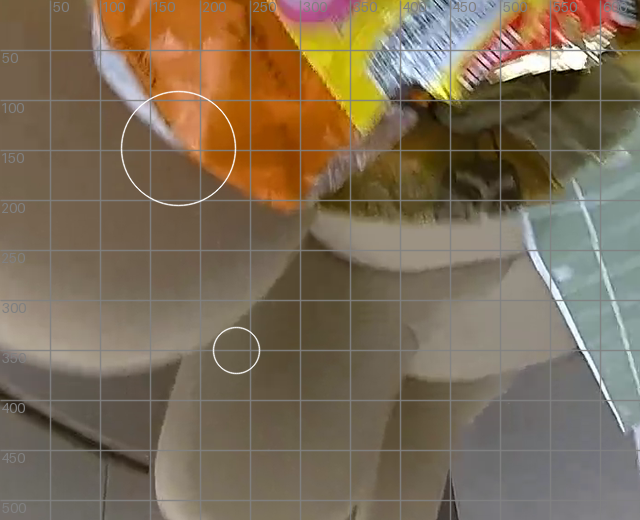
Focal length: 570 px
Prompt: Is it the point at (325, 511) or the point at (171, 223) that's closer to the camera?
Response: It's the point at (171, 223).

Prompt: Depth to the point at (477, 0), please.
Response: Close to 138 mm.

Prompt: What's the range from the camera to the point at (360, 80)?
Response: Depth: 156 mm.

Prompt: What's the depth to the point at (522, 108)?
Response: 219 mm from the camera.

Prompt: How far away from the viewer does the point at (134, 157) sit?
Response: Roughly 218 mm from the viewpoint.

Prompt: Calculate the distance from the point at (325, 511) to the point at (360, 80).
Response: They're about 680 mm apart.

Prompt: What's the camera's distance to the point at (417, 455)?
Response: The depth is 1117 mm.

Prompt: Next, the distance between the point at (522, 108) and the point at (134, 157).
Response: That's roughly 162 mm.

